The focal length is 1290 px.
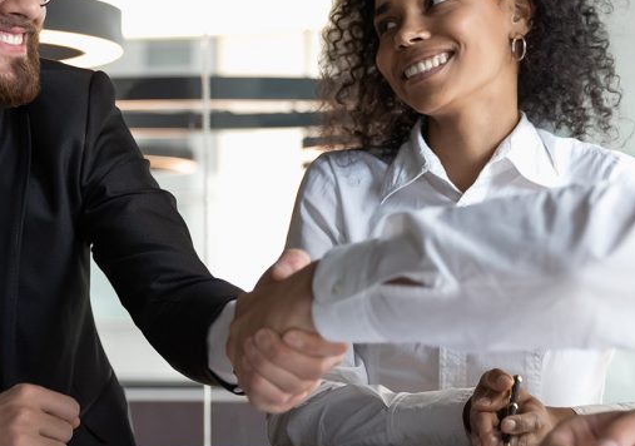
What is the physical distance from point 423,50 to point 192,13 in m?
2.15

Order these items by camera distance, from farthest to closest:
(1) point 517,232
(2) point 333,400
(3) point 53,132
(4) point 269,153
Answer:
(4) point 269,153, (3) point 53,132, (2) point 333,400, (1) point 517,232

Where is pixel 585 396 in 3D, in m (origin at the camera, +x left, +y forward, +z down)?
(-0.48, 2.32, 0.31)

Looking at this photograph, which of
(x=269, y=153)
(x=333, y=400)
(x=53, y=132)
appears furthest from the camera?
(x=269, y=153)

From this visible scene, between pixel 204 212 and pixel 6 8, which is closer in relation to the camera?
pixel 6 8

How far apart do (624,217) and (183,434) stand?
11.2ft

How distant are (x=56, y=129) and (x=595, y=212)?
1.42 meters

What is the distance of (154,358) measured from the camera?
4.42 m

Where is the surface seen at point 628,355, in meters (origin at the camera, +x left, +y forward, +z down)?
(-1.09, 4.51, 0.46)

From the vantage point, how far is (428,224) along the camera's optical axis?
47.2 inches

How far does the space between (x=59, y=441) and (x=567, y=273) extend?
0.85 metres

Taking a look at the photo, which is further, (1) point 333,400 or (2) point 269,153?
(2) point 269,153

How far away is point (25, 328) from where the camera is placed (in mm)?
2287

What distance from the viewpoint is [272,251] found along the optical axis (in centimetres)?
442

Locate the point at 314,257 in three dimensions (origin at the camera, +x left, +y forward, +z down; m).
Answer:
(0.00, 2.39, 0.06)

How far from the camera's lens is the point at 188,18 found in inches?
175

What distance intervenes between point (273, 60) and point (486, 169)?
210 centimetres

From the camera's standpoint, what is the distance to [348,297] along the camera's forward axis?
4.16 ft

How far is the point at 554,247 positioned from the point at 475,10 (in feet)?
4.65

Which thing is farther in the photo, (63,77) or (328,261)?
(63,77)

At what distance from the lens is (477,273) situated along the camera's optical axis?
118cm

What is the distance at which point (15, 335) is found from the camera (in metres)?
2.27

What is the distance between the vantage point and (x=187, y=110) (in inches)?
175
